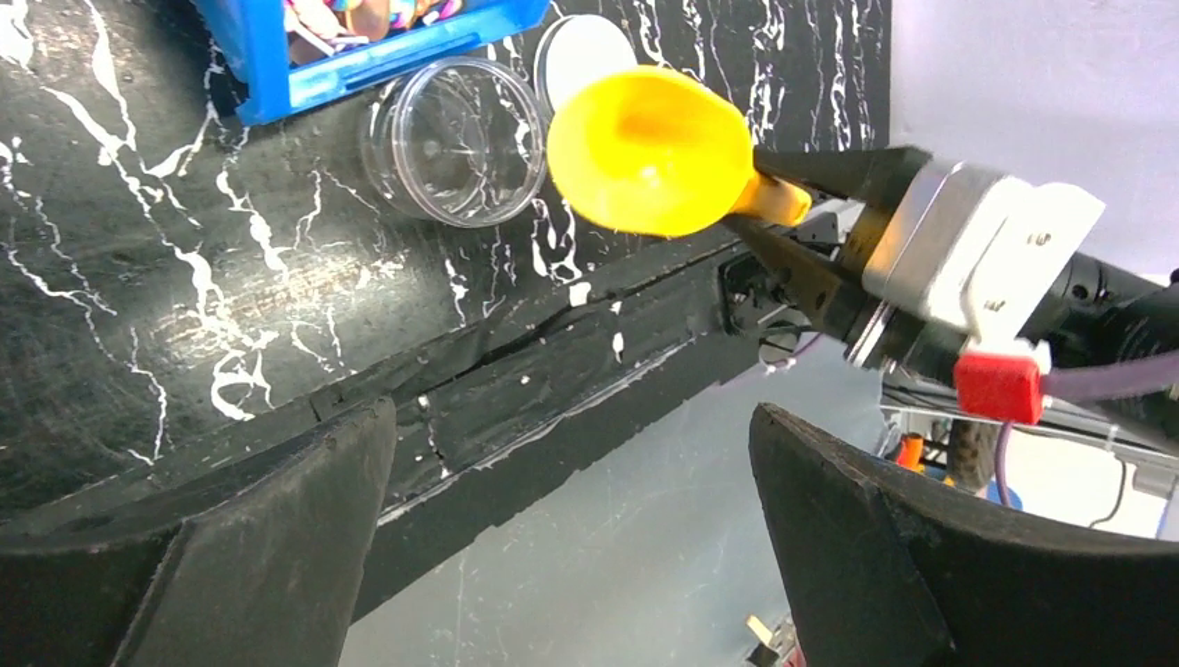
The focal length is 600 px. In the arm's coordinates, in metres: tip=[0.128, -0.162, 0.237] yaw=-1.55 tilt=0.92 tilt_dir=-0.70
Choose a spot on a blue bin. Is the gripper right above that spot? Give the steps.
Blue bin: at (288, 89)
Spot straight below the gripper: (291, 296)
Offset right in the image ≈ -0.013 m
Offset up in the image ≈ 0.091 m
Image right, in the arm's axes = (cos(yaw), sin(yaw)) = (cos(-1.55), sin(-1.55)) = (0.021, -1.000)
Image up, in the arm's axes = (-sin(yaw), cos(yaw)) = (1.000, 0.021)
Move = offset right · image right + offset up · image up = -0.013 · (0.021, -1.000) + 0.091 · (1.000, 0.021) = (0.091, 0.015) m
Goal = tip + move = (0.128, -0.162) + (0.091, 0.015) = (0.219, -0.147) m
Distance to move = √(0.091² + 0.015²) = 0.092 m
Lined up (within 0.02 m)? 0.092 ≥ 0.02, so no
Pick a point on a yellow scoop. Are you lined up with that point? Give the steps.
Yellow scoop: at (652, 173)
Spot straight below the gripper: (291, 296)
Offset right in the image ≈ 0.112 m
Offset up in the image ≈ 0.062 m
Image right, in the arm's axes = (cos(yaw), sin(yaw)) = (cos(-1.55), sin(-1.55)) = (0.021, -1.000)
Image up, in the arm's axes = (-sin(yaw), cos(yaw)) = (1.000, 0.021)
Move = offset right · image right + offset up · image up = 0.112 · (0.021, -1.000) + 0.062 · (1.000, 0.021) = (0.064, -0.111) m
Goal = tip + move = (0.128, -0.162) + (0.064, -0.111) = (0.192, -0.273) m
Distance to move = √(0.064² + (-0.111)²) = 0.128 m
Lined up (within 0.02 m)? 0.128 ≥ 0.02, so no
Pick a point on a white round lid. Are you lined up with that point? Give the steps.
White round lid: at (587, 52)
Spot straight below the gripper: (291, 296)
Offset right in the image ≈ 0.193 m
Offset up in the image ≈ 0.144 m
Image right, in the arm's axes = (cos(yaw), sin(yaw)) = (cos(-1.55), sin(-1.55)) = (0.021, -1.000)
Image up, in the arm's axes = (-sin(yaw), cos(yaw)) = (1.000, 0.021)
Move = offset right · image right + offset up · image up = 0.193 · (0.021, -1.000) + 0.144 · (1.000, 0.021) = (0.148, -0.190) m
Goal = tip + move = (0.128, -0.162) + (0.148, -0.190) = (0.276, -0.352) m
Distance to move = √(0.148² + (-0.190)²) = 0.241 m
Lined up (within 0.02 m)? 0.241 ≥ 0.02, so no
